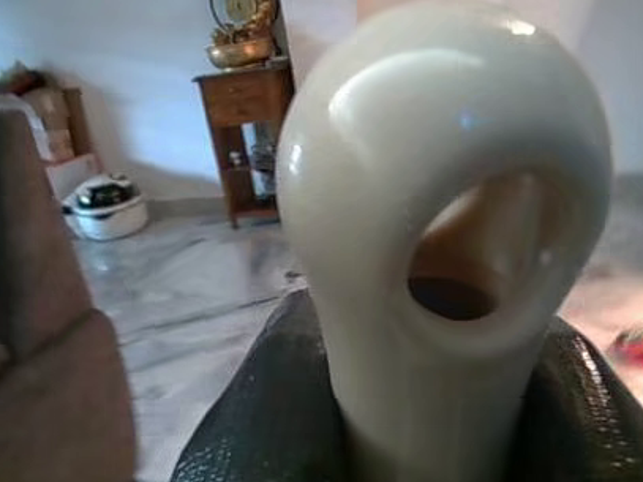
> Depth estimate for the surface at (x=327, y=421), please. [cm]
6.3 centimeters
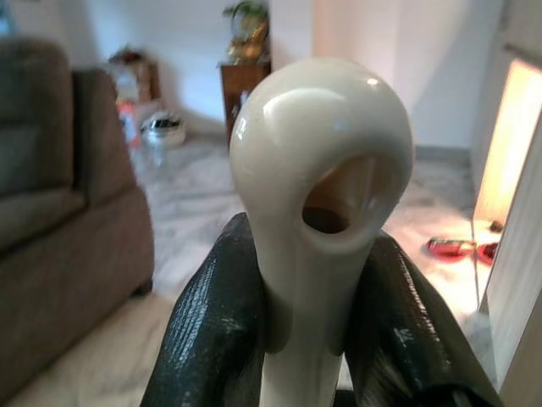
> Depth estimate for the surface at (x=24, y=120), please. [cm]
85.6 centimeters
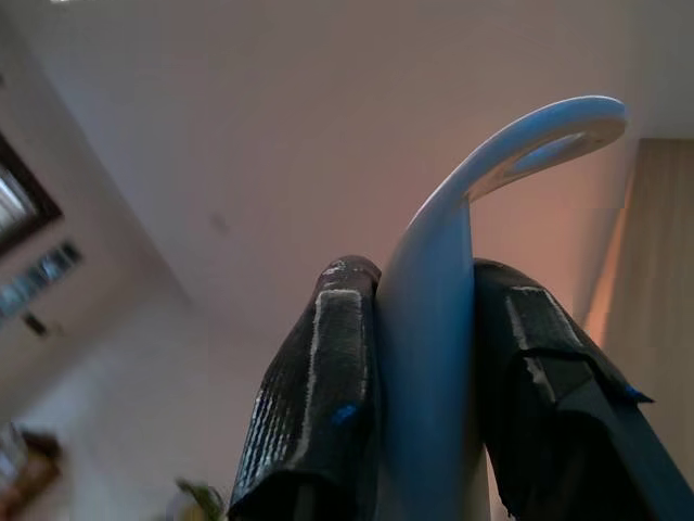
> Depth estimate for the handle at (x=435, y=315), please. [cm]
7.3 centimeters
